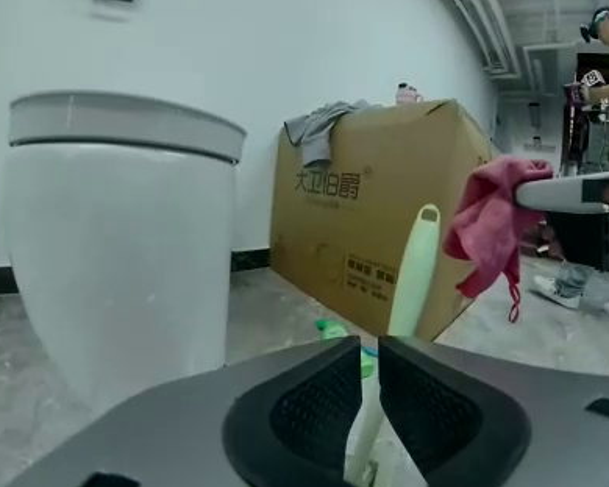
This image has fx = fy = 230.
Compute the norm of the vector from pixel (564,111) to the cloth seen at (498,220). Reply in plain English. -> The straight-line distance between pixel (564,111) and the cloth seen at (498,220) is 5094 mm.
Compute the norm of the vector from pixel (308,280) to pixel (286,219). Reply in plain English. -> The straight-line distance between pixel (308,280) and pixel (286,219) is 266 mm.
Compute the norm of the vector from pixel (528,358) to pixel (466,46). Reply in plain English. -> The straight-line distance between pixel (528,358) and pixel (466,46) is 3099 mm.
